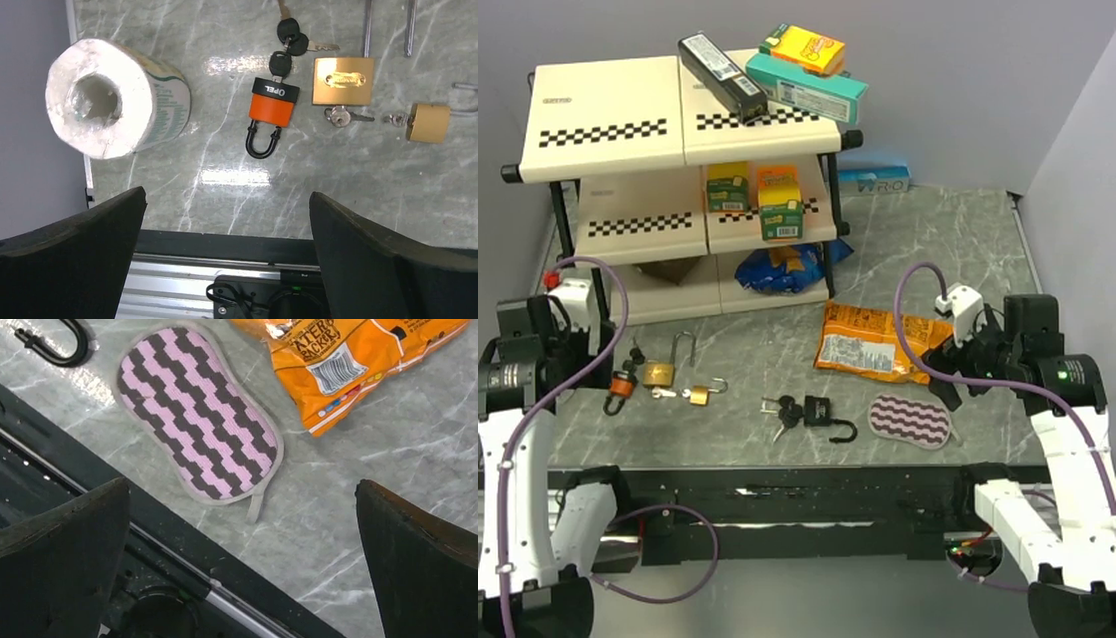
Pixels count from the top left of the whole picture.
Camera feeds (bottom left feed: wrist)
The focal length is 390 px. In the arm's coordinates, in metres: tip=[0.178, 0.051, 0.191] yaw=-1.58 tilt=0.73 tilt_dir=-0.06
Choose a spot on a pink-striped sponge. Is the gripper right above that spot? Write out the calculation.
Pink-striped sponge: pixel (197, 412)
Where the gripper would land: (243, 432)
Gap right in the image ≈ -0.036 m
Gap up in the image ≈ 0.016 m
Image right, in the arm's axes = (cos(yaw), sin(yaw)) = (cos(-1.58), sin(-1.58)) = (-0.009, -1.000)
Image up, in the arm's axes = (-sin(yaw), cos(yaw)) = (1.000, -0.009)
Move = gap right · image right + gap up · image up = -0.036 · (-0.009, -1.000) + 0.016 · (1.000, -0.009) = (0.016, 0.036) m
Goal = tip + move = (0.178, 0.051) + (0.016, 0.036) = (0.194, 0.087) m
Distance to move = √(0.016² + 0.036²) = 0.039 m
Lined up (within 0.02 m)? 0.039 ≥ 0.02, so no
